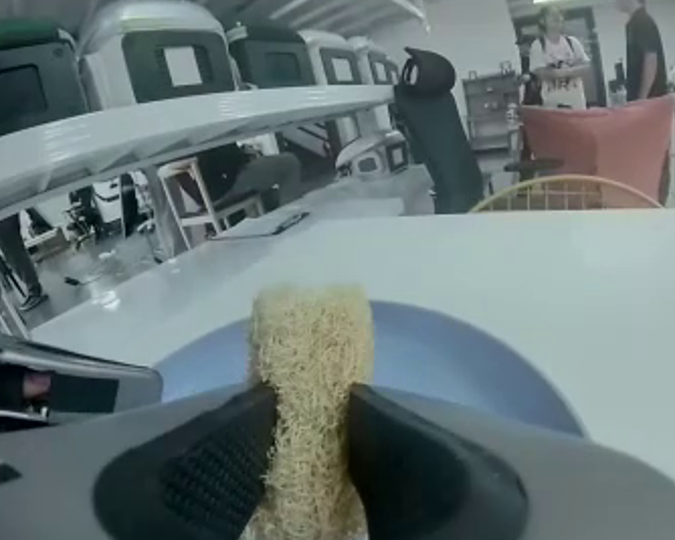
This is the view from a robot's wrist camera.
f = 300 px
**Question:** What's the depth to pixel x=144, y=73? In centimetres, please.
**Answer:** 40.9 centimetres

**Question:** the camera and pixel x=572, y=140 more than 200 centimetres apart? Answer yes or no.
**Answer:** No

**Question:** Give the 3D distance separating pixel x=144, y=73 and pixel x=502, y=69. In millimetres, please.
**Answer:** 4965 millimetres

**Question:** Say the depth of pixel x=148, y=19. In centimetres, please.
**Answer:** 38.2 centimetres

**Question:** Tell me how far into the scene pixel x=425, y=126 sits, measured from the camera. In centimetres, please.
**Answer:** 90.6 centimetres

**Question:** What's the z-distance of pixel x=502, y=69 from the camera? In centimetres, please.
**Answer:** 364.4 centimetres

